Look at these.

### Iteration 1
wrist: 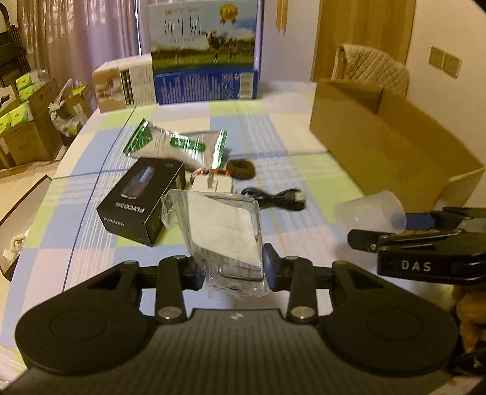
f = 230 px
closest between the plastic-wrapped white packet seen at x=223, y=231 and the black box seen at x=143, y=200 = the plastic-wrapped white packet
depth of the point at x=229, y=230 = 14.2 cm
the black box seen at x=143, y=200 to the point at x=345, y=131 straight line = 34.3 cm
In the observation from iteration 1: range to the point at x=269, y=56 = 120.9 cm
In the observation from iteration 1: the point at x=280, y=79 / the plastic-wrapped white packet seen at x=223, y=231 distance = 117.7 cm

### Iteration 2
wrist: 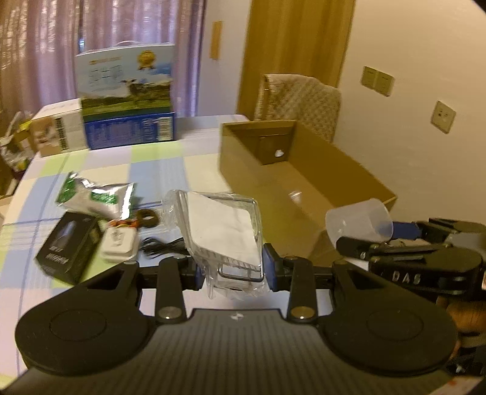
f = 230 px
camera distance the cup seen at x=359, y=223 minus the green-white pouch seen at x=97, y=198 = -18.8 cm
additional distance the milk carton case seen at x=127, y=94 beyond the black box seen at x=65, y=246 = 24.3 cm
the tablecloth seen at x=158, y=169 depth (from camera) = 53.7 cm
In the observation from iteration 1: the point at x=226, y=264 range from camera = 12.7 cm
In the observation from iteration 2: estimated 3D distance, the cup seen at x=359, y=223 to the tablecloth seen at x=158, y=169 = 47.1 cm

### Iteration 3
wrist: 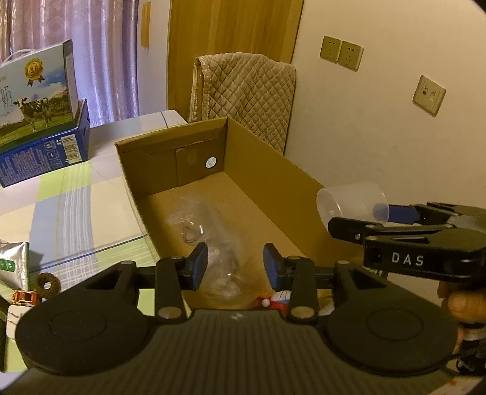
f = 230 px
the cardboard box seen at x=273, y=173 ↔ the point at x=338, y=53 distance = 58.4 cm
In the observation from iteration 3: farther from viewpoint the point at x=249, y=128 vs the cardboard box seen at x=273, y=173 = the point at x=249, y=128

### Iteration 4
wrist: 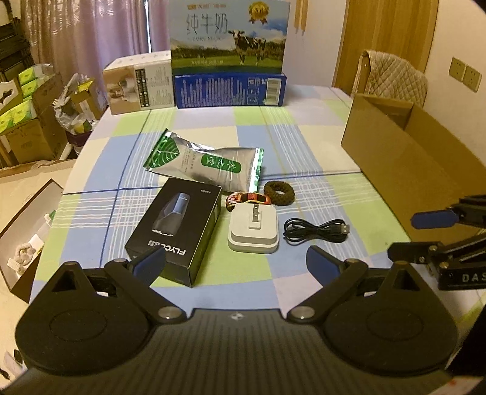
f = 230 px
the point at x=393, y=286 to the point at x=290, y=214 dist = 26.1 cm
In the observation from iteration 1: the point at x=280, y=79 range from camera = 110.4 cm
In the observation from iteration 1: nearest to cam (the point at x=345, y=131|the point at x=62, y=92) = the point at x=345, y=131
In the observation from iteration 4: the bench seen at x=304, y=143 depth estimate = 45.4 cm
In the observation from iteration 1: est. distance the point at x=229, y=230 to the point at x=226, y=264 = 2.3 cm
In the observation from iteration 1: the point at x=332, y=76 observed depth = 74.3 cm
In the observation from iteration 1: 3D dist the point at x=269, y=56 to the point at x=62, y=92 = 121.0 cm
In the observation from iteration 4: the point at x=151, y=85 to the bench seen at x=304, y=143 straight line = 38.8 cm
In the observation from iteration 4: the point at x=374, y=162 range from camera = 35.7 cm
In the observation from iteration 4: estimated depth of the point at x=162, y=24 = 108.9 cm
